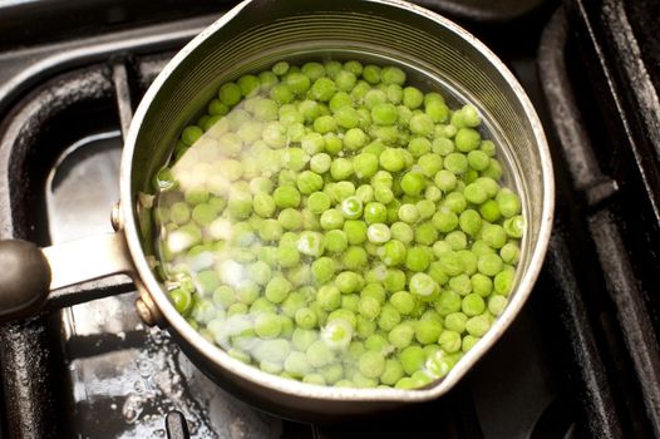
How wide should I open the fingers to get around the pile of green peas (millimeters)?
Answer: About 140 mm.
